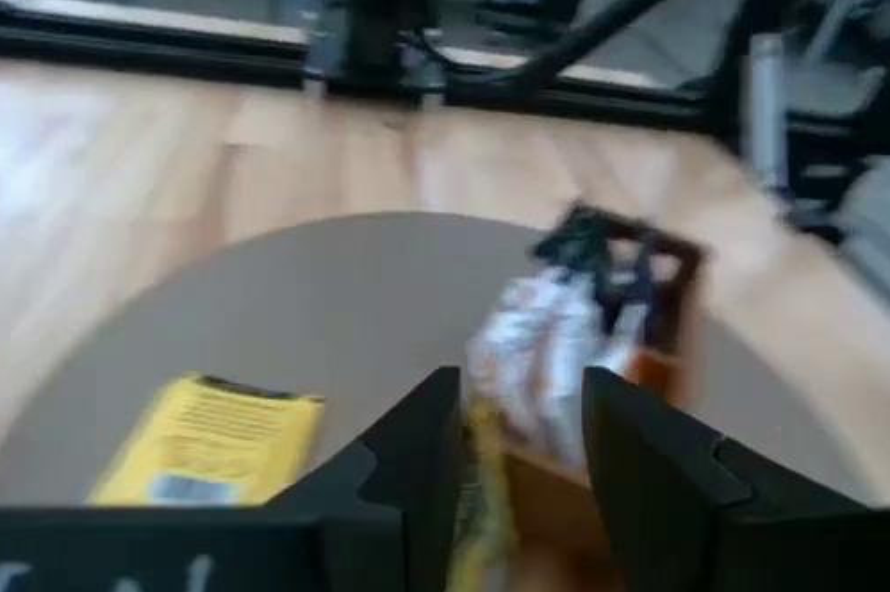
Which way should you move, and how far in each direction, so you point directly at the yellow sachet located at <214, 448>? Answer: 4.4 in left; 3.1 in down.
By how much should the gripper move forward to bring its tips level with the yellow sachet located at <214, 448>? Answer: 3.8 in.
